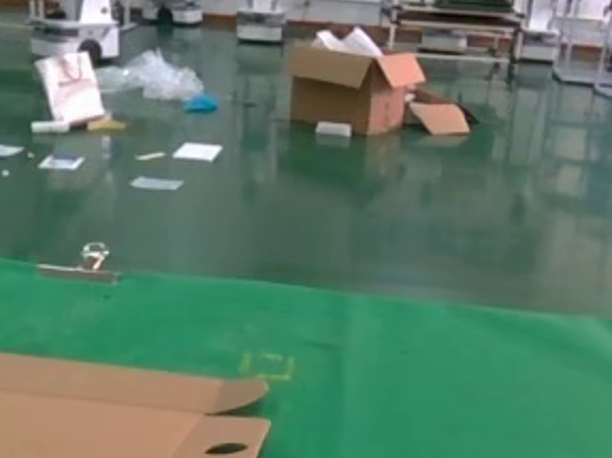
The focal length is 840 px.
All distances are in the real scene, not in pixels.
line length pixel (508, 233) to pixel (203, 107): 199 cm
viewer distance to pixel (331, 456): 52 cm
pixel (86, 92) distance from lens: 402 cm
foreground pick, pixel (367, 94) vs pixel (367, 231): pixel (367, 231)
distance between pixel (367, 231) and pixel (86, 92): 167 cm
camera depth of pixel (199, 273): 270 cm
